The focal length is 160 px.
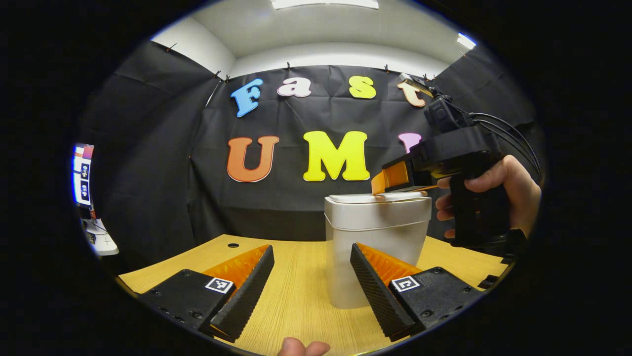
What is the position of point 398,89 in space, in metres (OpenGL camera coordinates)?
(0.614, 0.762, -0.835)

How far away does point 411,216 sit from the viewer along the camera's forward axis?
204mm

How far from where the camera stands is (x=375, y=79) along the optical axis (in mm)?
864

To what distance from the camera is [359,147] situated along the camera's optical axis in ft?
2.593

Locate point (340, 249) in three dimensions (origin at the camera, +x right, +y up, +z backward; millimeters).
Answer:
(41, -116, -218)

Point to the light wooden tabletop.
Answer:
(296, 291)

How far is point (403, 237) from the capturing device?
20.5 centimetres

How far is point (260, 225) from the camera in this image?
72.8 cm

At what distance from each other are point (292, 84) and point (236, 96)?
0.386 metres

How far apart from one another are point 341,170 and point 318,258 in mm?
482

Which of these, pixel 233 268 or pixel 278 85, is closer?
pixel 233 268

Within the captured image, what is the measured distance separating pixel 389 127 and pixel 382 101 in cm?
24.8

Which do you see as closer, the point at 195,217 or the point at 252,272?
the point at 252,272

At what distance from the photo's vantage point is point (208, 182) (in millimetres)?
734

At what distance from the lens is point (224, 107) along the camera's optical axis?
0.800 metres

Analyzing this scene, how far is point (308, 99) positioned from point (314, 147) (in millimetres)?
353

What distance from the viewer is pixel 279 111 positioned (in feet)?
2.677

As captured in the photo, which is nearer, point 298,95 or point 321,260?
point 321,260
